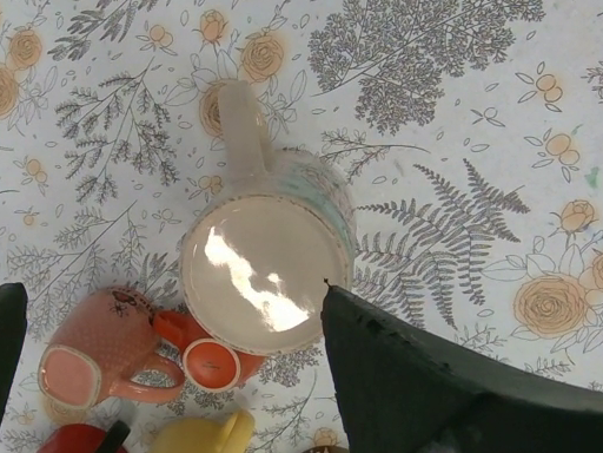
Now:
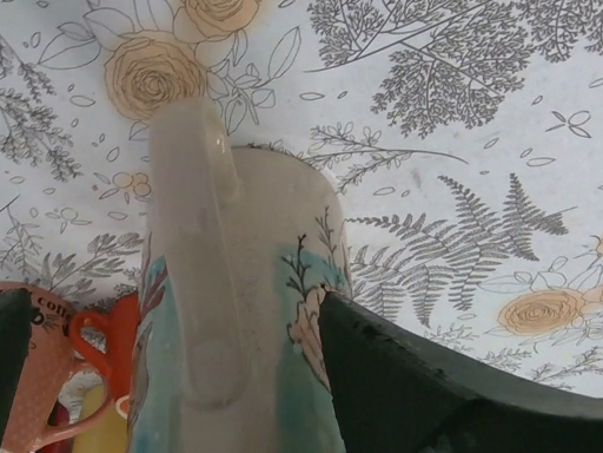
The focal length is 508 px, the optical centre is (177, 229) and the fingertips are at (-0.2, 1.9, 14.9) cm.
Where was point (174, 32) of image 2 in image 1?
[237, 79]
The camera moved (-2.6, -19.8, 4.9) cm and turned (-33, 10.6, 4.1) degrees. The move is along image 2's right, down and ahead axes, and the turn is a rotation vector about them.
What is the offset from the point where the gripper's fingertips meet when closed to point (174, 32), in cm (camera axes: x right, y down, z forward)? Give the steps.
In image 1: (237, 79)
Lens distortion: small
Without the rotation = (237, 79) rotated by (33, -10.6, -4.1) degrees = (115, -366)
Shift in y = -366 - 32 = -398 px
Pixels from centre = -366 - 229 = -595 px
Depth = (focal length * move down - pixels from centre * move ahead) / shift = (508 * (-19.8) - (-595) * 4.9) / (-398) = (-10058.4 - (-2915.5)) / (-398) = -7142.9 / (-398) = 17.9 cm
Right of the camera = (x - centre x) * depth / focal length = (174 - 177) * 17.9 / 508 = -0.1 cm
Down from the camera = (y - centre y) * depth / focal length = (32 - 229) * 17.9 / 508 = -6.9 cm
From the fingertips = (right, down, depth) - fingertips = (-0.1, -6.9, 17.9) - (-0.2, 1.9, 14.9) = (0.1, -8.8, 3.0) cm
Between the fingers? no
